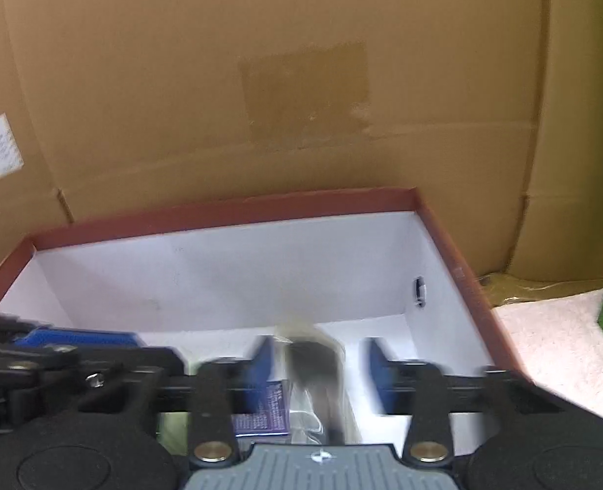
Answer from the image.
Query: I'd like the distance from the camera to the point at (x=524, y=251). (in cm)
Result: 26.9cm
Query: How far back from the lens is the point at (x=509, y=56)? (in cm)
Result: 18.9cm
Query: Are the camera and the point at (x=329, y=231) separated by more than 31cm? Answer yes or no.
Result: no
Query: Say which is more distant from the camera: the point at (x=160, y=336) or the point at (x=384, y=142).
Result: the point at (x=160, y=336)
